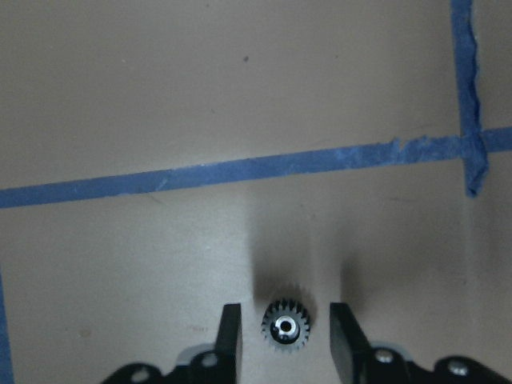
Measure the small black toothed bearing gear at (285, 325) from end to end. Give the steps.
True span ≈ 2.2 cm
Edge pixels: (283, 349), (289, 299)
Span in the image = √((289 − 283)² + (349 − 299)²) = 50 px
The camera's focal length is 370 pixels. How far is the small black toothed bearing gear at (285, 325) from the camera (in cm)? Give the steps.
Depth = focal length × true span / span in the image = 370 × 2.2 / 50 = 16.3 cm
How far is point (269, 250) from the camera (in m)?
0.170
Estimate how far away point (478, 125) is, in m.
0.155
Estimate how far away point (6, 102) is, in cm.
18.8
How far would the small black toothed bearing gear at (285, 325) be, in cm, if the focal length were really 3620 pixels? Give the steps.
Depth = focal length × true span / span in the image = 3620 × 2.2 / 50 = 159.3 cm
